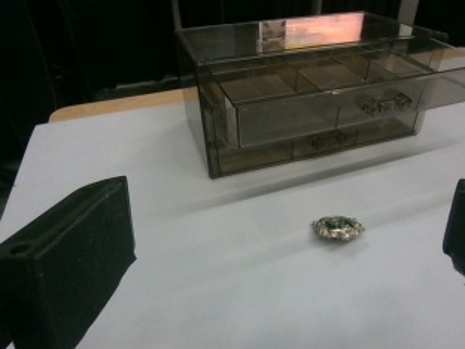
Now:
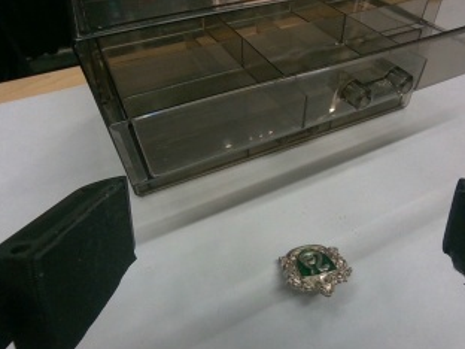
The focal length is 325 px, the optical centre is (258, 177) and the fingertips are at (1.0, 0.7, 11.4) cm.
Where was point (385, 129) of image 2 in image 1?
[399, 148]
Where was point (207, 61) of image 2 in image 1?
[270, 88]
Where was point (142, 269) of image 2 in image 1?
[214, 223]
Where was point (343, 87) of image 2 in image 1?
[364, 103]
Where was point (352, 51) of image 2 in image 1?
[371, 82]
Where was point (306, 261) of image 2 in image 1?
[332, 222]
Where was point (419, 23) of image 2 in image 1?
[426, 70]
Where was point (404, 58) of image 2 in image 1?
[406, 88]
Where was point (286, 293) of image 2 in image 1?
[317, 243]
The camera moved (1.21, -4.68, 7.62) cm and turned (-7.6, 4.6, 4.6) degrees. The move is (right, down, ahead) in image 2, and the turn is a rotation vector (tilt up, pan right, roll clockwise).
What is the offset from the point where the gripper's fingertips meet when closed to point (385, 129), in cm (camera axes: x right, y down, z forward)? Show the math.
Same point in image 1: (399, 148)
Lens distortion: small
Corrected for the turn = (399, 148) rotated by (7.6, -4.6, -4.6) degrees = (367, 95)
Parallax in y = 95 - 129 = -34 px
Pixels from centre = 95 - 177 = -82 px
Depth = (focal length * move down - pixels from centre * move ahead) / parallax = (325 * (-4.68) - (-82) * 7.62) / (-34) = (-1521 - (-624.84)) / (-34) = -896.16 / (-34) = 26.4 cm
Right of the camera ≈ 10.4 cm
Down from the camera ≈ -4.0 cm
From the fingertips = (right, down, depth) - fingertips = (10.4, -4.0, 26.4) - (1.0, 0.7, 11.4) = (9.4, -4.7, 15.0) cm
If I closed now, would that point be between the fingertips? no
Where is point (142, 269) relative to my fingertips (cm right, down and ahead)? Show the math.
Same point in image 1: (214, 223)
Lens distortion: small
Corrected for the turn = (214, 223) rotated by (7.6, -4.6, -4.6) degrees = (190, 184)
Parallax in y = 184 - 269 = -85 px
Pixels from centre = 184 - 177 = 7 px
Depth = (focal length * move down - pixels from centre * move ahead) / parallax = (325 * (-4.68) - 7 * 7.62) / (-85) = (-1521 - 53.34) / (-85) = -1574.34 / (-85) = 18.5 cm
Right of the camera = (x - centre x) * depth / focal length = (142 - 258) * 18.5 / 325 = -6.6 cm
Down from the camera = (y - centre y) * depth / focal length = (269 - 177) * 18.5 / 325 = 5.2 cm
From the fingertips = (right, down, depth) - fingertips = (-6.6, 5.2, 18.5) - (1.0, 0.7, 11.4) = (-7.6, 4.5, 7.1) cm
If I closed now, would that point be between the fingertips? no
